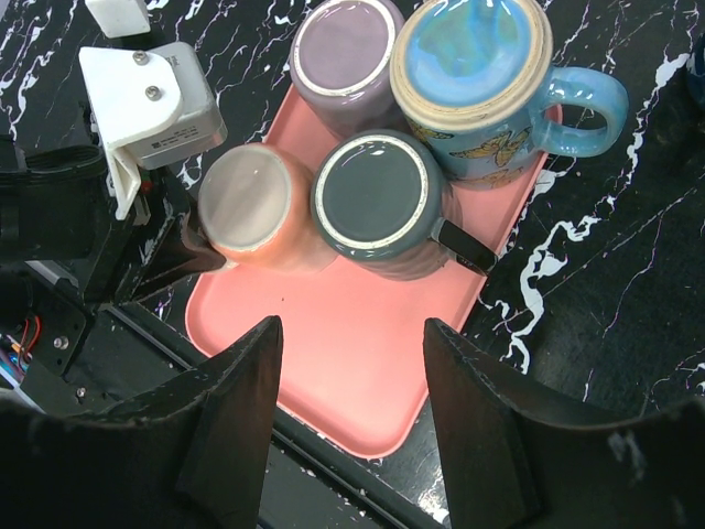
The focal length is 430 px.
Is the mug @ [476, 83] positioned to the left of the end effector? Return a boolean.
false

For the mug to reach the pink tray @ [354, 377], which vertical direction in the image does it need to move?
down

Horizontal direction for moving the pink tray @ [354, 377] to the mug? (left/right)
right

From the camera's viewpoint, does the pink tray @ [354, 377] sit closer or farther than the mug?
farther

